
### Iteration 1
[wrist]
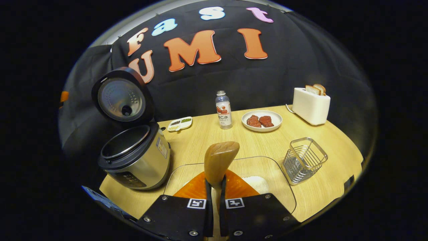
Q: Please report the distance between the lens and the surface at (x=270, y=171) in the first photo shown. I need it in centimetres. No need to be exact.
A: 24
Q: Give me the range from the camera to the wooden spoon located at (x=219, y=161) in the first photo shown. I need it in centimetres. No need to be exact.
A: 9

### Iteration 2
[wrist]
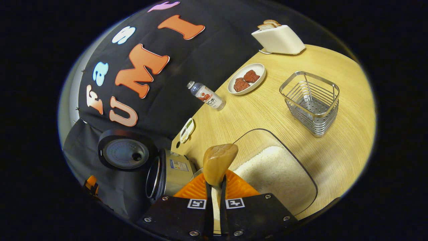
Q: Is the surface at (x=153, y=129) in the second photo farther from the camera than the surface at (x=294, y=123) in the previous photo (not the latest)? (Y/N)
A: Y
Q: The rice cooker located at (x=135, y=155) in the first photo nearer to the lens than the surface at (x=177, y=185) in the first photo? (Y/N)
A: Y
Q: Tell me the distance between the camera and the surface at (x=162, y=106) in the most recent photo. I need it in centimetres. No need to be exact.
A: 70
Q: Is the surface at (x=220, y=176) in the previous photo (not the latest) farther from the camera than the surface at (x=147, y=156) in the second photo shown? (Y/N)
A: N
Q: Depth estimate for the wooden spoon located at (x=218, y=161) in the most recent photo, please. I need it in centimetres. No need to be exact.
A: 9
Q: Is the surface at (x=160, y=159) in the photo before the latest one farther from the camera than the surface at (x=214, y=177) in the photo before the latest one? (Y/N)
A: Y
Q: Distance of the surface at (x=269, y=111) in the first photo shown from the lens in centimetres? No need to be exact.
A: 54
